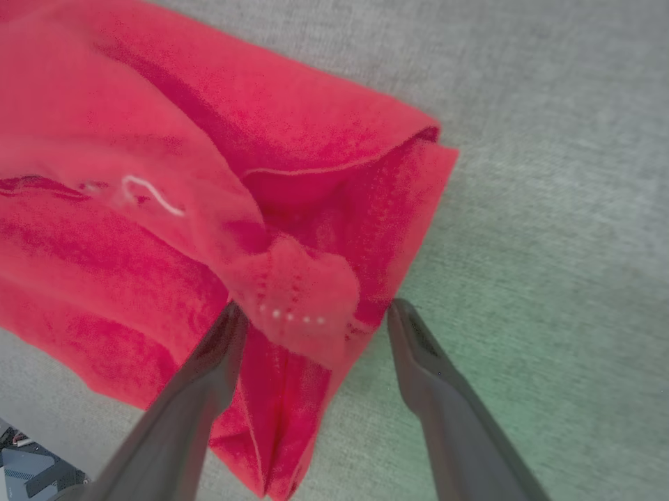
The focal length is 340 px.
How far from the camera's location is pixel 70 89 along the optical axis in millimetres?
115

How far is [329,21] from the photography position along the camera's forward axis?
10.6 cm

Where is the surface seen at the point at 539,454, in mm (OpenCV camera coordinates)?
(63, 63, 108)

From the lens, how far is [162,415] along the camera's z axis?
6.3 centimetres

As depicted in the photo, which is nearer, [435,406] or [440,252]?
[435,406]

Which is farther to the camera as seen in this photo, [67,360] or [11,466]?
[11,466]

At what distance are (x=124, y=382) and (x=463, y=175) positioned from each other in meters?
0.139

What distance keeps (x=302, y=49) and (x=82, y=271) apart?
11.2 cm

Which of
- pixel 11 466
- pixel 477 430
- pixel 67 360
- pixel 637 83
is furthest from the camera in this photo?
pixel 11 466

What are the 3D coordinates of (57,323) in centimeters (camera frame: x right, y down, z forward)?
(-11.5, 3.1, 13.3)

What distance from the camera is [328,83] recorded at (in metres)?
0.104

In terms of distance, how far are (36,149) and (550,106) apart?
0.560ft

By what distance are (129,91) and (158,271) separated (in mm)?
61

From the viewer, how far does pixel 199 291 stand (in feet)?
0.378

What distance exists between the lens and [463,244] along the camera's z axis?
10.5 cm

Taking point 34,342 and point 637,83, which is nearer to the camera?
point 637,83

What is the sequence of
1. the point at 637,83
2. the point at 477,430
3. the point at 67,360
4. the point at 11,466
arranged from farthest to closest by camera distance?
1. the point at 11,466
2. the point at 67,360
3. the point at 637,83
4. the point at 477,430

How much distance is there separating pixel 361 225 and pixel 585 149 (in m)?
0.064

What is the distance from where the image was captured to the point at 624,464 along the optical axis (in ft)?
0.341

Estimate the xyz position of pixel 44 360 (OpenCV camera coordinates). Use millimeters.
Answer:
(-140, 54, 154)

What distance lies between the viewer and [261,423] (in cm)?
11.2

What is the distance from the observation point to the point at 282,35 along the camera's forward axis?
10.8 cm

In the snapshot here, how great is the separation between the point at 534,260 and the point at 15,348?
9.09 inches
